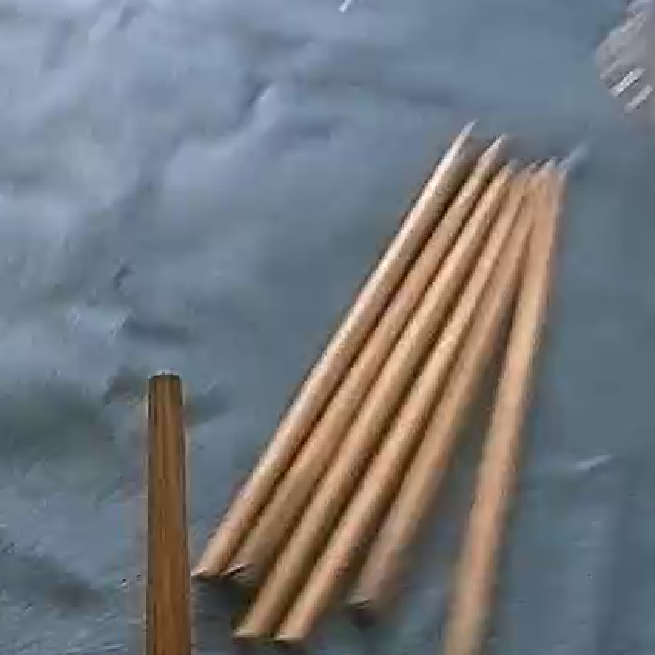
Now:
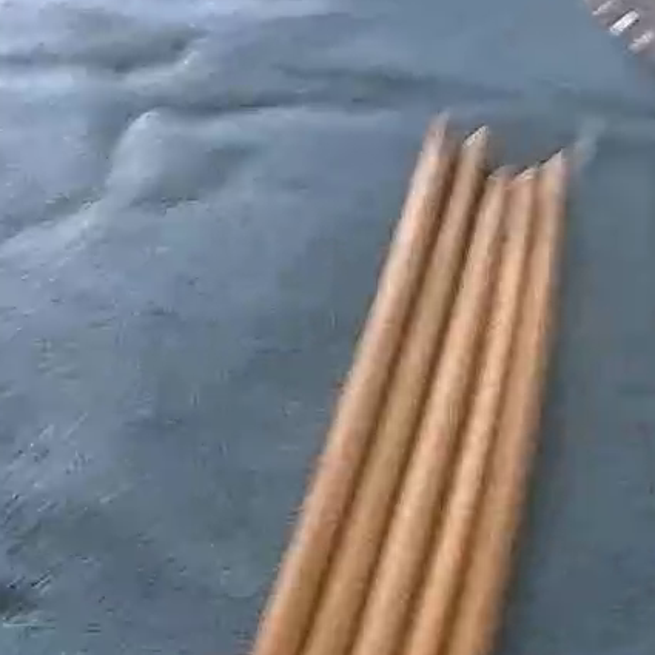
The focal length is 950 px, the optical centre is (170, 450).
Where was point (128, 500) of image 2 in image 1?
[255, 304]
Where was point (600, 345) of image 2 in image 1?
[558, 290]
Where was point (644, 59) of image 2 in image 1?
[639, 110]
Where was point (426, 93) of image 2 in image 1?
[465, 104]
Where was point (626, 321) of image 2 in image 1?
[580, 280]
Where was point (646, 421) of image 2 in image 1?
[583, 342]
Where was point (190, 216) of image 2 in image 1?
[300, 155]
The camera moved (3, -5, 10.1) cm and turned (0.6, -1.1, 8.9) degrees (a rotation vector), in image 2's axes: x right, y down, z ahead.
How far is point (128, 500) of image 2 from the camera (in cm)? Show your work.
Same point in image 1: (255, 304)
Lens distortion: small
With the camera's turn undone = (255, 304) rotated by (-0.6, 1.1, -8.9) degrees = (250, 301)
Disparity in y = 301 - 500 = -199 px
Pixels from centre = 301 - 450 = -149 px
Depth = (focal length * move down - pixels from centre * move ahead) / disparity = (950 * (-5) - (-149) * 10.1) / (-199) = (-4750 - (-1504.9)) / (-199) = -3245.1 / (-199) = 16.3 cm
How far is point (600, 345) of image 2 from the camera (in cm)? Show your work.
Same point in image 1: (558, 290)
Lens distortion: too large to triangulate
Estimated depth: about 21.9 cm
